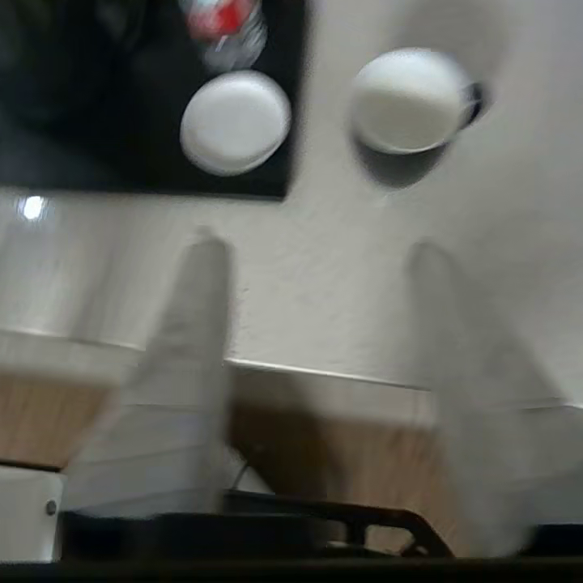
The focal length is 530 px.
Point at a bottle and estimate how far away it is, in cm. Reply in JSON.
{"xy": [233, 41], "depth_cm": 47.9}
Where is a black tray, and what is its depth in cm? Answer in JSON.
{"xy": [111, 152], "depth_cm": 51.9}
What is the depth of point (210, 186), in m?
0.50
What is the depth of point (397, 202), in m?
0.47
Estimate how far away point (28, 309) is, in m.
0.49
